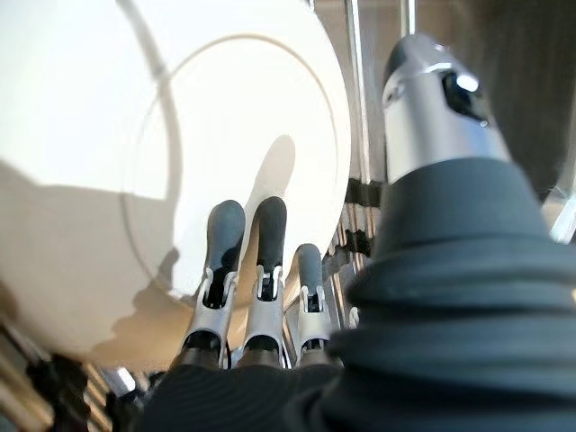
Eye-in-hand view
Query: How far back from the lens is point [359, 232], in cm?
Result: Roughly 23.4 centimeters.
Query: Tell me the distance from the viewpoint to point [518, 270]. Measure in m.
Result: 0.046 meters, roughly.
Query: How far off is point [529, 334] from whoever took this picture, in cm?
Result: That's 4.3 centimeters.
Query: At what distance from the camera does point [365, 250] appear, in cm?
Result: It's about 24.1 centimeters away.
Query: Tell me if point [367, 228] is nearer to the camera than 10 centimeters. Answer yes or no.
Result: No
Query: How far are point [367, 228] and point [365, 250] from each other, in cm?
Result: approx 2.4 centimeters
